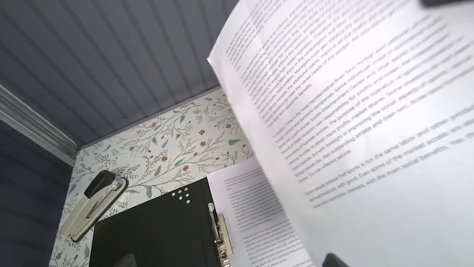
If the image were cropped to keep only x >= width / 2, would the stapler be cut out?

yes

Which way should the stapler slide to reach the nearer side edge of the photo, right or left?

left

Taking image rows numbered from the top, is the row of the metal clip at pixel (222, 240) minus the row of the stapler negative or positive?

positive

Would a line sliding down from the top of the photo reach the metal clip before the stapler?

no

